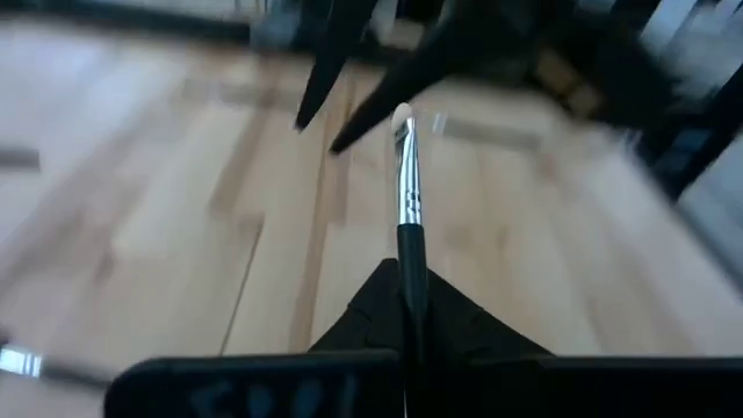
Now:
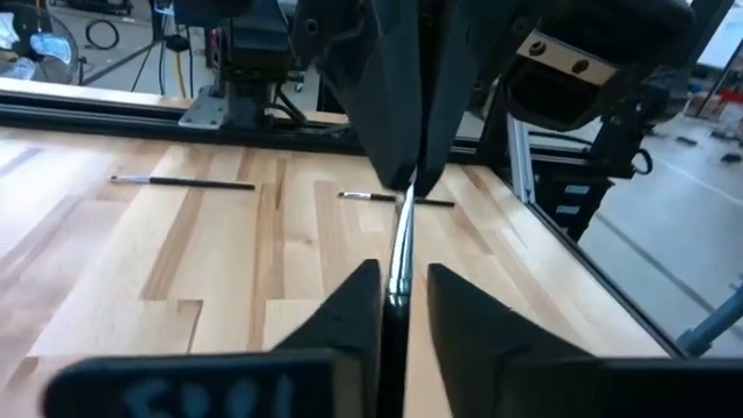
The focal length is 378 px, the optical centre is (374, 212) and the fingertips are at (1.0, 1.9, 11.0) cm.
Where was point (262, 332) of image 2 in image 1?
[321, 254]
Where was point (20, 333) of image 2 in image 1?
[102, 228]
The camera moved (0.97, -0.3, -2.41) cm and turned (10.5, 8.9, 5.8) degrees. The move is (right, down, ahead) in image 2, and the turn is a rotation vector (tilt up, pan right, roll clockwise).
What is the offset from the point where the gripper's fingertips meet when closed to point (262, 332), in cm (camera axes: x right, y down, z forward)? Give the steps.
Match in image 1: (321, 254)
Lens distortion: small
Corrected for the turn = (321, 254) rotated by (-10.5, -8.9, -5.8) degrees = (264, 338)
Disparity in y = 338 - 332 = 6 px, too small to triangulate
Depth: about 25.6 cm
Right of the camera = (x - centre x) * depth / focal length = (262 - 374) * 25.6 / 378 = -7.6 cm
Down from the camera = (y - centre y) * depth / focal length = (332 - 212) * 25.6 / 378 = 8.1 cm
From the fingertips = (right, down, depth) - fingertips = (-7.6, 8.1, 25.6) - (1.0, 1.9, 11.0) = (-8.6, 6.2, 14.6) cm
If I closed now, would that point be between the fingertips? no
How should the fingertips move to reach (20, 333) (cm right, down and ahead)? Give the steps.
Match in image 1: (102, 228)
Lens distortion: small
Corrected for the turn = (102, 228) rotated by (-10.5, -8.9, -5.8) degrees = (-4, 342)
Disparity in x = -4 - 20 = -24 px
Pixels from centre = -4 - 374 = -378 px
Depth = (focal length * move right - pixels from centre * move ahead) / disparity = (378 * 0.97 - (-378) * (-2.41)) / (-24) = (366.66 - 910.98) / (-24) = -544.32 / (-24) = 22.7 cm
Right of the camera: about -21.6 cm
Down from the camera: about 7.4 cm
From the fingertips = (right, down, depth) - fingertips = (-21.6, 7.4, 22.7) - (1.0, 1.9, 11.0) = (-22.6, 5.5, 11.7) cm
If I closed now, would that point be between the fingertips? no
